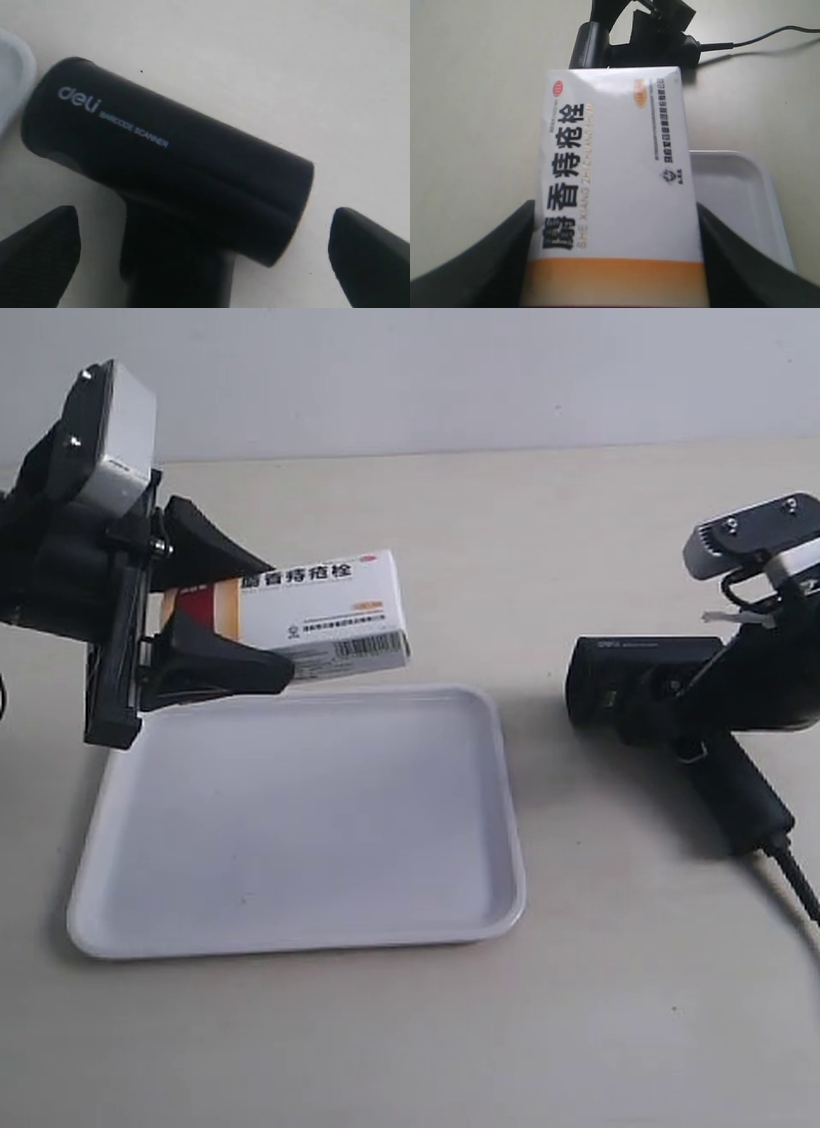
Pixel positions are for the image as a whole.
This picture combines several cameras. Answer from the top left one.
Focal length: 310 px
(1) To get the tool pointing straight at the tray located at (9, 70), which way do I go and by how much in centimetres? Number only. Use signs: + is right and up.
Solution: -12.5, 4.3
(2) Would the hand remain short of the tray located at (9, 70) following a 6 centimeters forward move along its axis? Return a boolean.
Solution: true
